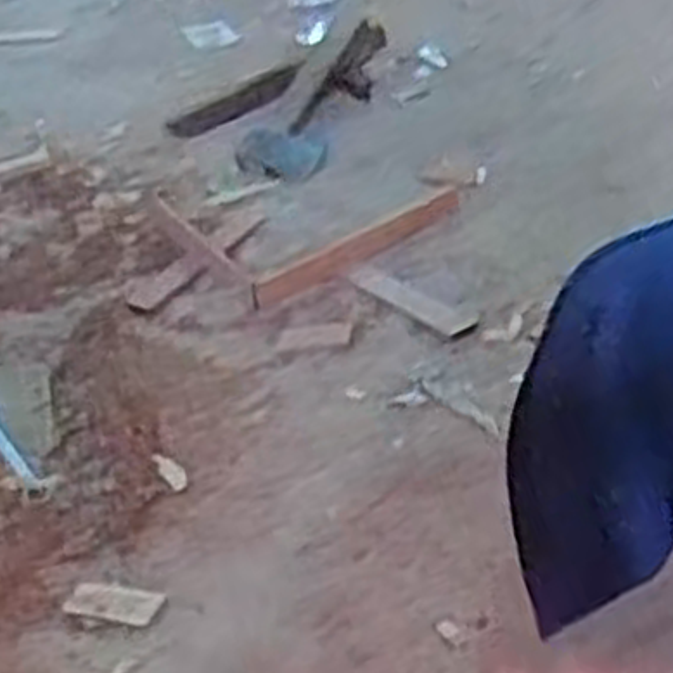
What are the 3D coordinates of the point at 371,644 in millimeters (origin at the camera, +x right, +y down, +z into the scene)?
(27, 235, 1028)

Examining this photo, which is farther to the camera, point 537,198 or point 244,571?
point 537,198

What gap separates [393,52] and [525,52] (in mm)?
196

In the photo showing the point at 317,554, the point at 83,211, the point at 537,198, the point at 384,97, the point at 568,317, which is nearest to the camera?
the point at 568,317

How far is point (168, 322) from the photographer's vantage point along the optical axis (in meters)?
1.467

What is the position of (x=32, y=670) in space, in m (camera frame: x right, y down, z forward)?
(-0.234, 0.257, 1.054)

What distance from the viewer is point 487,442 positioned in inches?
47.28

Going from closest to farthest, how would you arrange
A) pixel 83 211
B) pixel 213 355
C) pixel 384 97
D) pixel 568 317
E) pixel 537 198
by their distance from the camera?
pixel 568 317 < pixel 213 355 < pixel 537 198 < pixel 83 211 < pixel 384 97

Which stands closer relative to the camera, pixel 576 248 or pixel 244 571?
pixel 244 571

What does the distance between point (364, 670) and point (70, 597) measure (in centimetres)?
26.2

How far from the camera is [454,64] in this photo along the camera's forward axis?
6.385 ft

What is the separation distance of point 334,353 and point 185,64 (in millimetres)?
894

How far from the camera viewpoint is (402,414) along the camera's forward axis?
4.109 ft

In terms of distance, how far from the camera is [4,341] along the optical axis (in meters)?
1.486

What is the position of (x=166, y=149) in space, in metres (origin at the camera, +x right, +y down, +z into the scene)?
(-0.233, -0.258, 1.857)

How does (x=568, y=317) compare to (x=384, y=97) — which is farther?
(x=384, y=97)

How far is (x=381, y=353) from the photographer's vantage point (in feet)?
4.428

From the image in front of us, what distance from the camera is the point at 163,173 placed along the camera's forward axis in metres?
1.792

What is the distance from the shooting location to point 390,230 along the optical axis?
5.086ft

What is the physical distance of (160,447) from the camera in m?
1.266

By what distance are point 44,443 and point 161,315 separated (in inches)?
8.92

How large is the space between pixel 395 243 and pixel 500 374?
0.992ft

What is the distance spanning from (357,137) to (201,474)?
73.4cm
